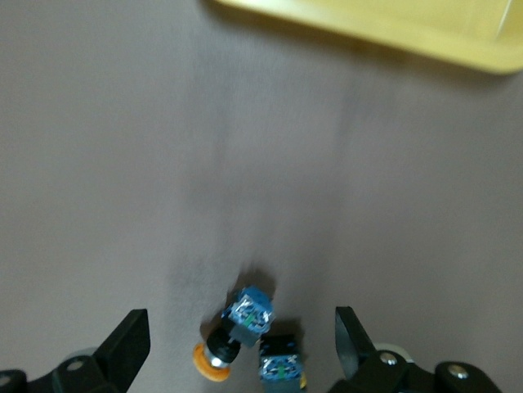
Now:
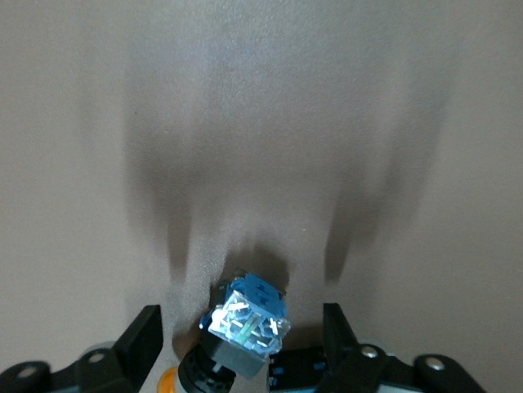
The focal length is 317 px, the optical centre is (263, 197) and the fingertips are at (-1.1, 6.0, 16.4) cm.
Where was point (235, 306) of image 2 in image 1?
[245, 303]
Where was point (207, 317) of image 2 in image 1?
[226, 310]
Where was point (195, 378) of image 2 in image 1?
[218, 346]
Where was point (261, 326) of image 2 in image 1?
[258, 316]
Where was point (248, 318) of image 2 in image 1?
[252, 311]
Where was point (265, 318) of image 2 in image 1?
[261, 312]
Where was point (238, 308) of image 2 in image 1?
[246, 305]
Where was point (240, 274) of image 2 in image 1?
[246, 286]
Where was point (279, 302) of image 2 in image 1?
[269, 304]
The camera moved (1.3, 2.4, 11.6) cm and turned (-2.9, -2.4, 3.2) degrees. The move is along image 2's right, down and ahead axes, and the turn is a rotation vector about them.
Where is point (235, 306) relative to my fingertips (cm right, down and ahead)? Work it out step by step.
In image 1: (245, 303)
Lens distortion: small
With the camera's turn undone = (245, 303) rotated by (2.9, 2.4, -3.2) degrees = (264, 286)
Parallax in x = 264 − 235 = 29 px
Pixels from centre = 264 − 263 = 1 px
Depth = (focal length × move right − pixels from centre × move ahead) / parallax = (317 × 1.3 − 1 × 11.6) / 29 = (412.1 − 11.6) / 29 = 400.5 / 29 = 13.8 cm
Right of the camera = (x − centre x) × depth / focal length = (235 − 263) × 13.8 / 317 = -1.2 cm
Down from the camera = (y − centre y) × depth / focal length = (306 − 197) × 13.8 / 317 = 4.7 cm
Offset = (right, down, depth) − fingertips = (-1.2, 4.7, 13.8) − (-1.1, 6.0, 16.4) = (-0.1, -1.3, -2.6) cm
Would closing now pinch that exact spot? maybe
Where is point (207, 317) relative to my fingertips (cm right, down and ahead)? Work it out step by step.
In image 1: (226, 310)
Lens distortion: small
With the camera's turn undone = (226, 310) rotated by (2.9, 2.4, -3.2) degrees = (246, 293)
Parallax in x = 246 − 207 = 39 px
Pixels from centre = 246 − 263 = -17 px
Depth = (focal length × move right − pixels from centre × move ahead) / parallax = (317 × 1.3 − (-17) × 11.6) / 39 = (412.1 − (-197.2)) / 39 = 609.3 / 39 = 15.6 cm
Right of the camera = (x − centre x) × depth / focal length = (207 − 263) × 15.6 / 317 = -2.8 cm
Down from the camera = (y − centre y) × depth / focal length = (317 − 197) × 15.6 / 317 = 5.9 cm
Offset = (right, down, depth) − fingertips = (-2.8, 5.9, 15.6) − (-1.1, 6.0, 16.4) = (-1.7, -0.1, -0.8) cm
Would closing now pinch that exact spot? yes
